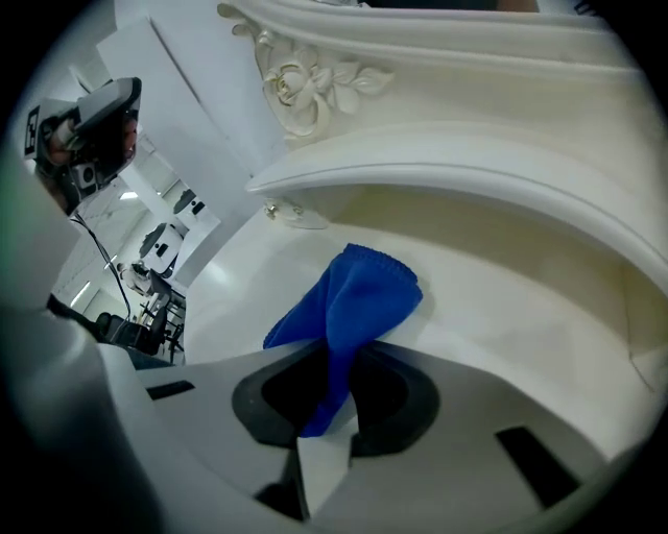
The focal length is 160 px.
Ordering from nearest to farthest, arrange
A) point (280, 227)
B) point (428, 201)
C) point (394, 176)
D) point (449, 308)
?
point (394, 176) → point (449, 308) → point (428, 201) → point (280, 227)

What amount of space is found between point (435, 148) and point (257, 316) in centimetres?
23.5

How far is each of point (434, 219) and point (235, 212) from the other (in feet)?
2.598

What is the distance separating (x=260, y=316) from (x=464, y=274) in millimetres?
222

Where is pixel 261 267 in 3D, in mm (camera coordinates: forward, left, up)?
(237, 121, -5)

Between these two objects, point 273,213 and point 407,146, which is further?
point 273,213

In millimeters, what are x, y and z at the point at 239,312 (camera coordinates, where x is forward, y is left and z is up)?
(199, 139, -69)

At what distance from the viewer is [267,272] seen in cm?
22.2

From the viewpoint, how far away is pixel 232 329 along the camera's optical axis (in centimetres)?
18.6

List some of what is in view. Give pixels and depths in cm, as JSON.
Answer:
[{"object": "blue cloth", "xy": [353, 301], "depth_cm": 10.0}]

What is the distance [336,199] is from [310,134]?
13.4cm

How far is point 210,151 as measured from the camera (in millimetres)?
466

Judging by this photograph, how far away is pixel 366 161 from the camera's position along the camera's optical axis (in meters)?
0.089

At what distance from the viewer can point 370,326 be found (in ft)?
0.312

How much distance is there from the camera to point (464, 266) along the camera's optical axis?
116 millimetres

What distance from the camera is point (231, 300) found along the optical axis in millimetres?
223

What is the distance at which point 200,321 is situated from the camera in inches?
8.97

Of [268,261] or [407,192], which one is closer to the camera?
[407,192]
